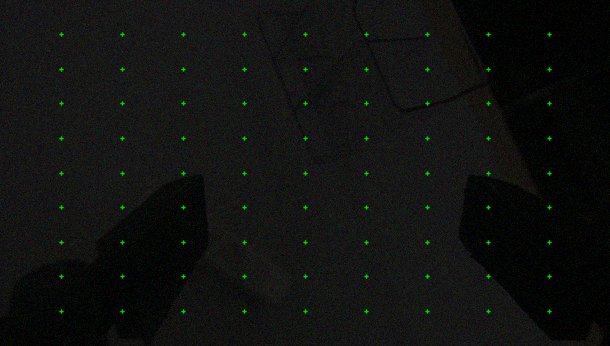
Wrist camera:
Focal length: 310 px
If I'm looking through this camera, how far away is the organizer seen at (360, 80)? Roughly 163 mm.
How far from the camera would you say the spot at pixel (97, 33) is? The depth is 181 mm.
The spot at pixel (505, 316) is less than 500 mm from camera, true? yes
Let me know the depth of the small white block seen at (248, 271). Roughly 161 mm.
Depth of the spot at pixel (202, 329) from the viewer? Maybe 163 mm.
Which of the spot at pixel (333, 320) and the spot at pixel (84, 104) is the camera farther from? That would be the spot at pixel (333, 320).
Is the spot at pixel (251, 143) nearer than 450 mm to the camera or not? yes
